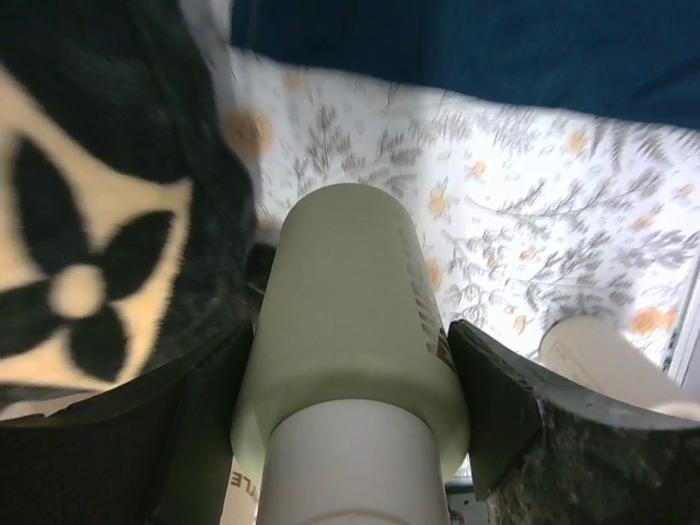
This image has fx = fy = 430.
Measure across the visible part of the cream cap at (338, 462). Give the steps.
Physical size ≈ 4.1 cm
Edge pixels: (266, 462), (438, 462)
Apparent size = 438 - 266 = 172 px
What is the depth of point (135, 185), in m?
0.194
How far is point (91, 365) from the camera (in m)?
0.207
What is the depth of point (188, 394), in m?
0.084
